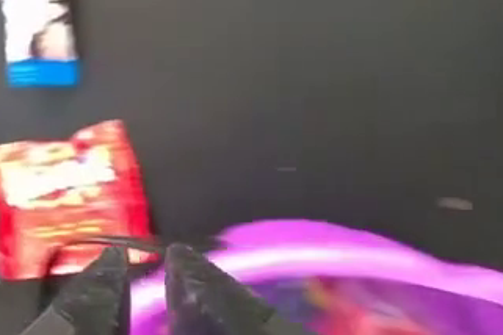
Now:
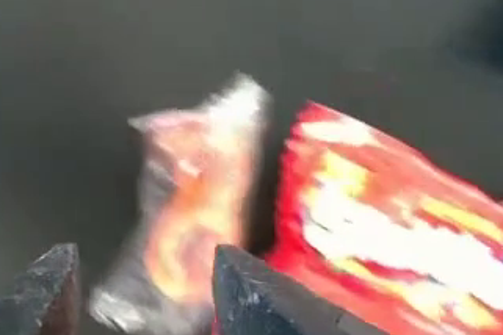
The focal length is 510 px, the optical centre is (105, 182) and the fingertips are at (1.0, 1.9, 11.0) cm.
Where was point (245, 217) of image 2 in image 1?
out of view
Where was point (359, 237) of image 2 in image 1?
[28, 189]
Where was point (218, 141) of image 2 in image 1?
out of view
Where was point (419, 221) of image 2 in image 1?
[45, 168]
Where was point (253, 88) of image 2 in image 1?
out of view
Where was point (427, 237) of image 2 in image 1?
[51, 172]
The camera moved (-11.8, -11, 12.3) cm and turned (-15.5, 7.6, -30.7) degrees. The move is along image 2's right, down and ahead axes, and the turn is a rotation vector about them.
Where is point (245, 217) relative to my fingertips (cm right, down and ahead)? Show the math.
Match in image 1: out of view, so can't triangulate
Depth by eye ≈ 13.7 cm
Right of the camera = (x - centre x) · depth / focal length = (245 - 105) · 13.7 / 510 = 3.8 cm
Down from the camera = (y - centre y) · depth / focal length = (217 - 182) · 13.7 / 510 = 0.9 cm
Offset = (right, down, depth) - fingertips = (3.8, 0.9, 13.7) - (1.0, 1.9, 11.0) = (2.8, -1.0, 2.7) cm
Between the fingers? no
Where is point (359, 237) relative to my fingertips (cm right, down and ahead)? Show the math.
Match in image 1: (28, 189)
Lens distortion: small
Without the rotation = (28, 189) rotated by (15.5, -7.6, 30.7) degrees = (1, -10)
Disparity in x = 1 - 359 = -358 px
Pixels from centre = 1 - 105 = -104 px
Depth = (focal length · move right - pixels from centre · move ahead) / disparity = (510 · (-11.8) - (-104) · 12.3) / (-358) = (-6018 - (-1279.2)) / (-358) = -4738.8 / (-358) = 13.2 cm
Right of the camera = (x - centre x) · depth / focal length = (359 - 105) · 13.2 / 510 = 6.6 cm
Down from the camera = (y - centre y) · depth / focal length = (237 - 182) · 13.2 / 510 = 1.4 cm
Offset = (right, down, depth) - fingertips = (6.6, 1.4, 13.2) - (1.0, 1.9, 11.0) = (5.6, -0.5, 2.2) cm
Between the fingers? no
